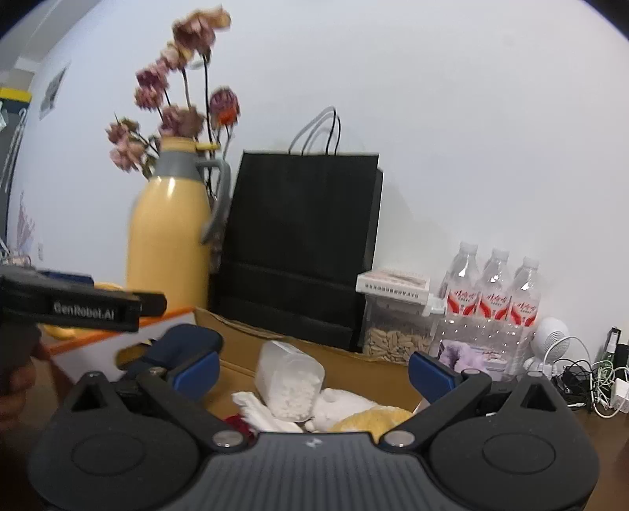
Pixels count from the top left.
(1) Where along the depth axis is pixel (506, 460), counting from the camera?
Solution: 41 mm
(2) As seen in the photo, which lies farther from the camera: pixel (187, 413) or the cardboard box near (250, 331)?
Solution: the cardboard box near (250, 331)
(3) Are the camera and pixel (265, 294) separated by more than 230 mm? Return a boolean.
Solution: true
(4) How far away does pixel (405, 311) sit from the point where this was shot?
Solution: 391 mm
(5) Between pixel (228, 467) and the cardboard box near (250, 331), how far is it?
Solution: 317 mm
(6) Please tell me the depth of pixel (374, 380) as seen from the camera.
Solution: 312 mm
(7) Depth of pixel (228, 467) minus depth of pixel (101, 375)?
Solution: -27 mm
